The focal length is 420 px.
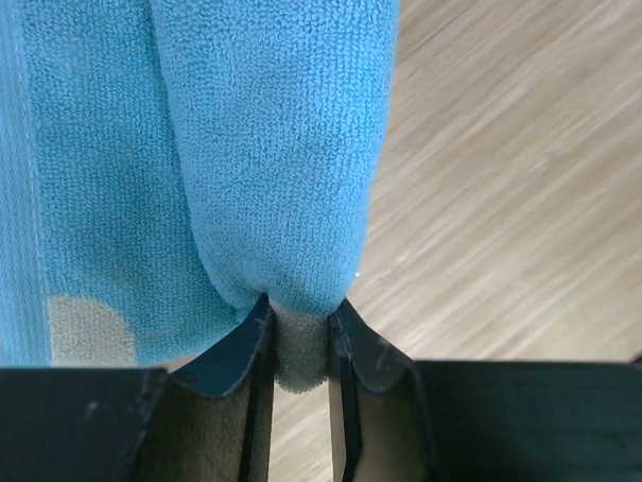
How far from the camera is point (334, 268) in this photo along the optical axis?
12.0 cm

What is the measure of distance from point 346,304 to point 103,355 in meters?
0.088

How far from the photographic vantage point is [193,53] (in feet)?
0.373

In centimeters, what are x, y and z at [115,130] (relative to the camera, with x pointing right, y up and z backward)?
(-6.4, 3.5, -12.9)

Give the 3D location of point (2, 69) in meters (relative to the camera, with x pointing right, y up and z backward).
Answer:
(-0.091, 0.049, -0.117)

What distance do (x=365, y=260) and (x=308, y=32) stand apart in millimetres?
91

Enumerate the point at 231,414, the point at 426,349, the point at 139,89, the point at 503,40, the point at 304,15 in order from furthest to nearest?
the point at 426,349 → the point at 503,40 → the point at 139,89 → the point at 304,15 → the point at 231,414

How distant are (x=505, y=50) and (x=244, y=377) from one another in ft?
0.490

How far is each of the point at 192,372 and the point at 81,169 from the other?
87 mm

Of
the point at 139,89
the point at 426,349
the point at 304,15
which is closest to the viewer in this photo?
the point at 304,15

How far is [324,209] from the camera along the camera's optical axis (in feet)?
0.375

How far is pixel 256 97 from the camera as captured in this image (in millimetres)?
112

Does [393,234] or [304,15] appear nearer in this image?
[304,15]

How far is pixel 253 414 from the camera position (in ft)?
0.295

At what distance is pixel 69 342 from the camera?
0.139 m

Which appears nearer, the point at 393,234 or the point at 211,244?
the point at 211,244

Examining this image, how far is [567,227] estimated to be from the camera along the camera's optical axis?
18.7cm

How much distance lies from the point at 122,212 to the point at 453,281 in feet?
0.442

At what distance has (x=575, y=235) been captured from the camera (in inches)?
7.47

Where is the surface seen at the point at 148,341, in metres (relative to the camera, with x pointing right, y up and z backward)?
(-0.062, -0.036, -0.147)

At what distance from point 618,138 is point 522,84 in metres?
0.055

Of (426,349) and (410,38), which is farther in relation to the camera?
(426,349)

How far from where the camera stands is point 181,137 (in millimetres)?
124
